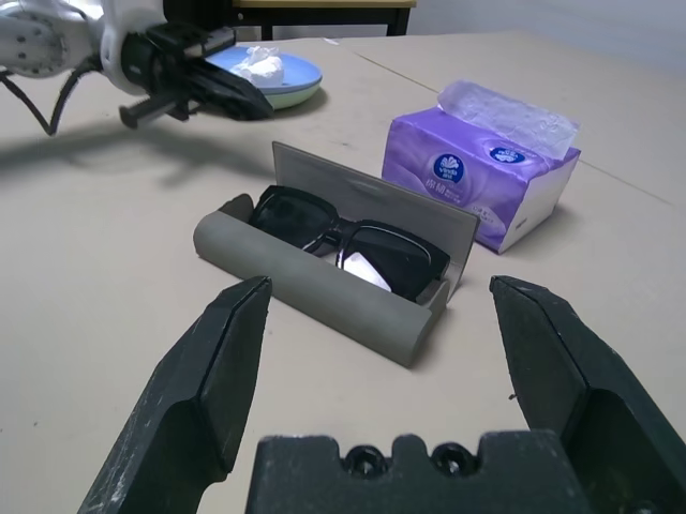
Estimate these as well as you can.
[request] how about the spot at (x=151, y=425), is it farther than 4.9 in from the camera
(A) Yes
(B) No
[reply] B
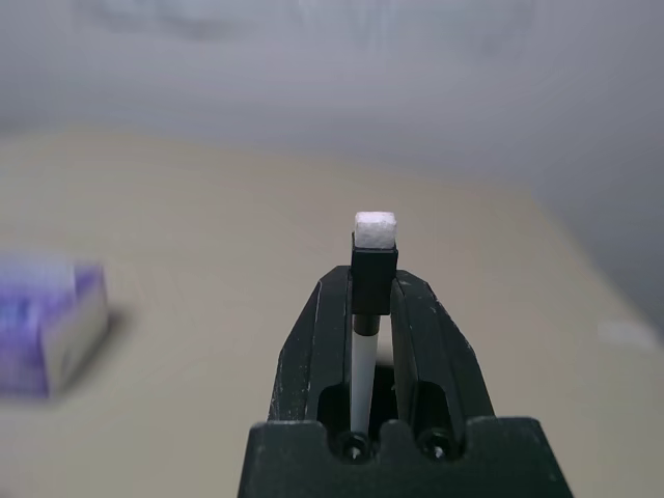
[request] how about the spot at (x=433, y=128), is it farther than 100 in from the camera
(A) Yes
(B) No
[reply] B
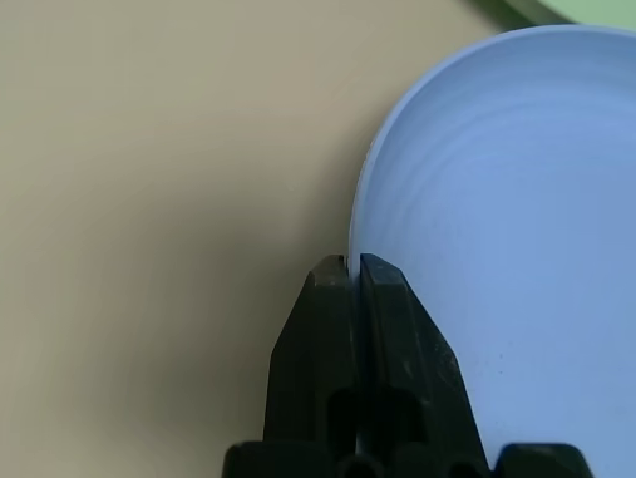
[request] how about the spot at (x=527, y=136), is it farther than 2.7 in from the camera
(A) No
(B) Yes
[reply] B
